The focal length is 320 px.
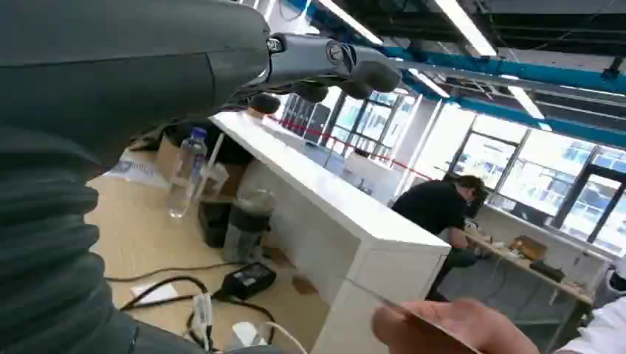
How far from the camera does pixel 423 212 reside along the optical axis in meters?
1.699

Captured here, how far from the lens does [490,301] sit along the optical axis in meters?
2.018

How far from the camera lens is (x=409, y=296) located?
0.456 m
